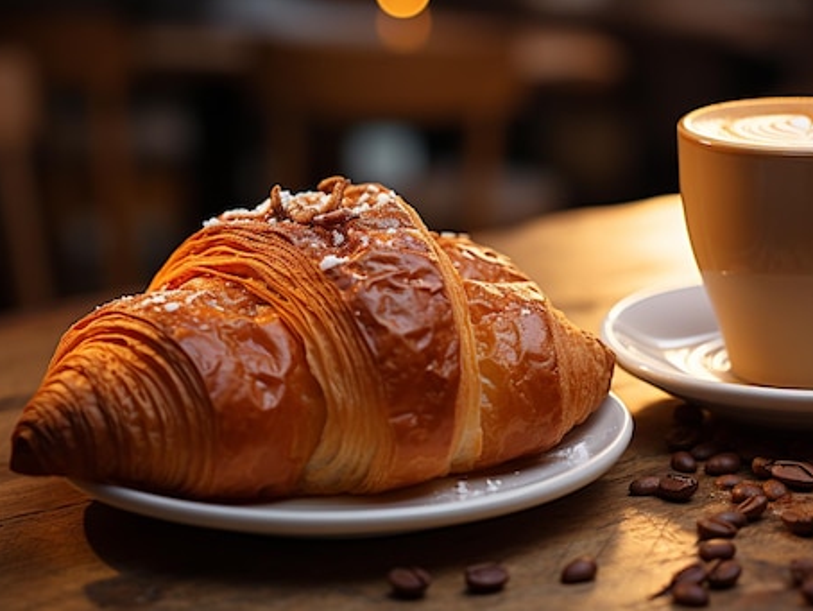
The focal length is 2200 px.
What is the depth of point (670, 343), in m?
0.73
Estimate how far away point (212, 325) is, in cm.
60.1
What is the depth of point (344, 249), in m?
0.62
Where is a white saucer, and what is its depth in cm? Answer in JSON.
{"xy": [409, 502], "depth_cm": 60.4}
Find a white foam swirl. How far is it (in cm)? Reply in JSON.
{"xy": [806, 131], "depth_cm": 68.2}
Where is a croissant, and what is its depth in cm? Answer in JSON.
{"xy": [312, 361], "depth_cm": 59.8}
